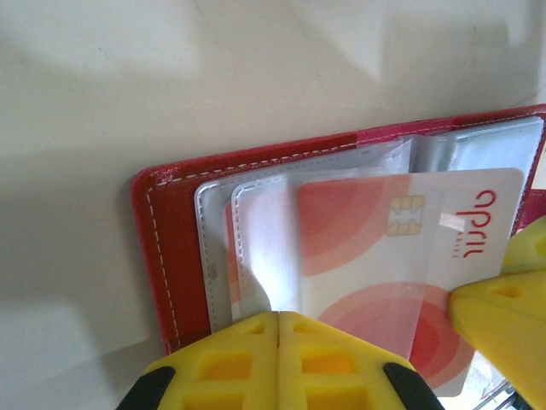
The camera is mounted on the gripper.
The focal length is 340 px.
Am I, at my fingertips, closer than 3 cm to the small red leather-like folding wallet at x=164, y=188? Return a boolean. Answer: False
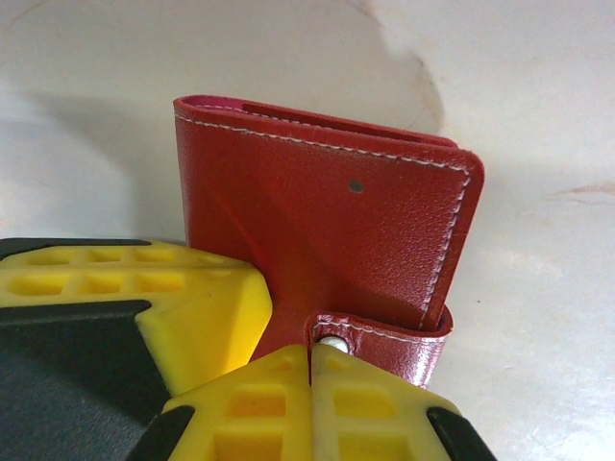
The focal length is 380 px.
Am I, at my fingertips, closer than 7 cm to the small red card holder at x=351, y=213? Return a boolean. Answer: True
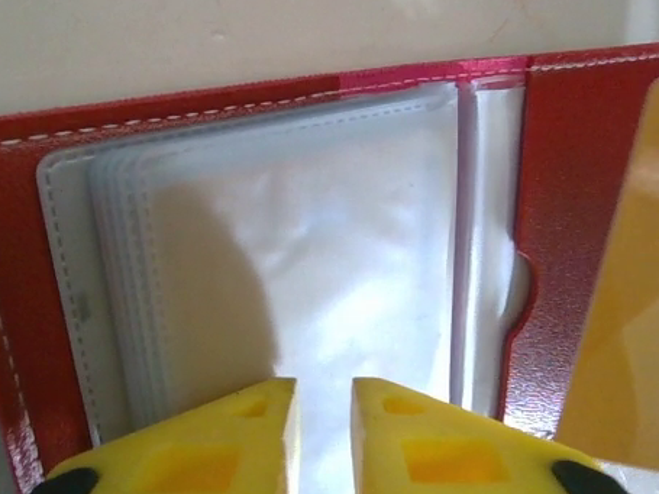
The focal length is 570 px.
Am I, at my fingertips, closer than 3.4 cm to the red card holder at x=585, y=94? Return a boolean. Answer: False
